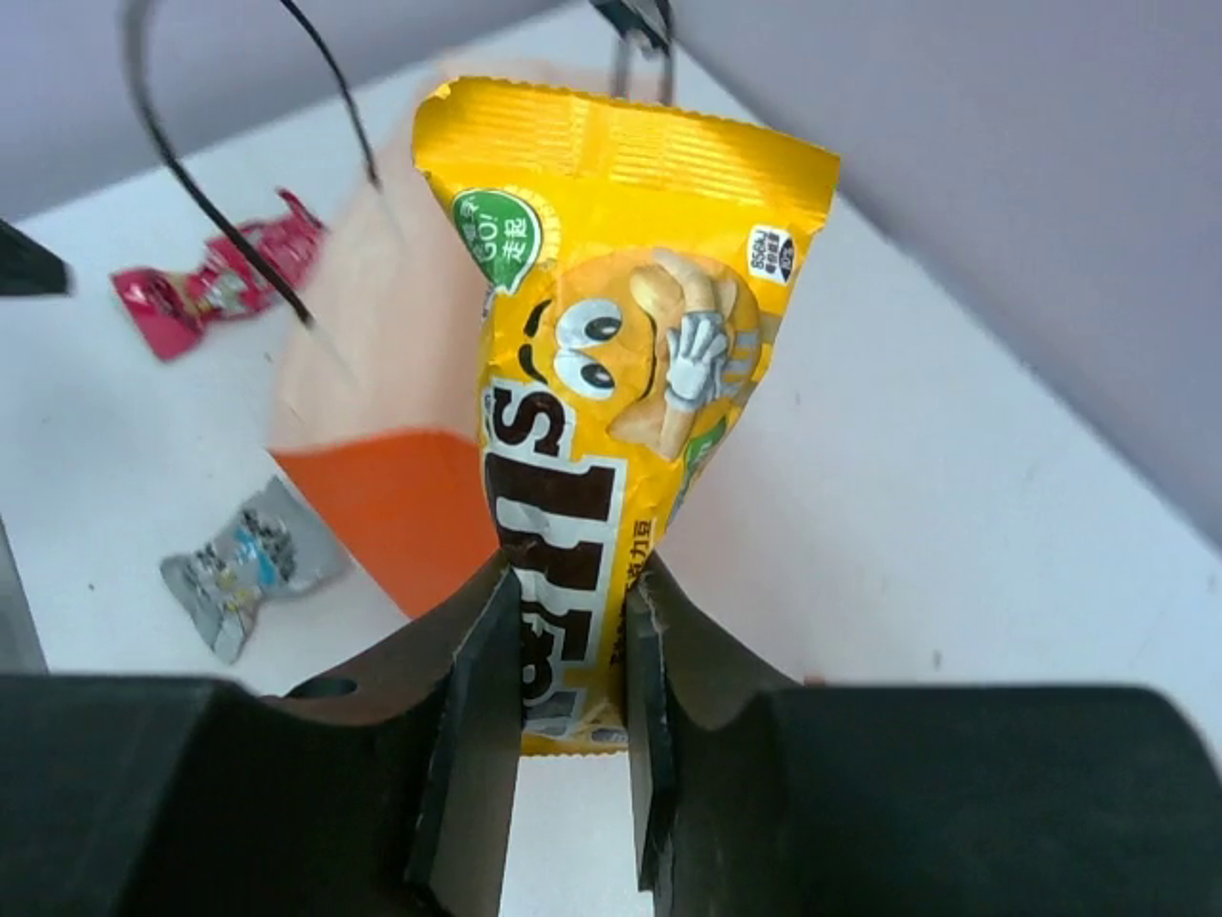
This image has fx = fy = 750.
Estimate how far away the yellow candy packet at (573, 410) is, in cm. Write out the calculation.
True size: about 8.9 cm
Edge pixels: (523, 663), (635, 104)
Apparent size = sqrt((635 - 523)^2 + (663 - 104)^2) = 570 px
Depth = focal length * true size / apparent size = 750 * 8.9 / 570 = 11.7 cm
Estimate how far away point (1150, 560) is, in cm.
51.1
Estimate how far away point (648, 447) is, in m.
0.114
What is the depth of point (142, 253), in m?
0.629
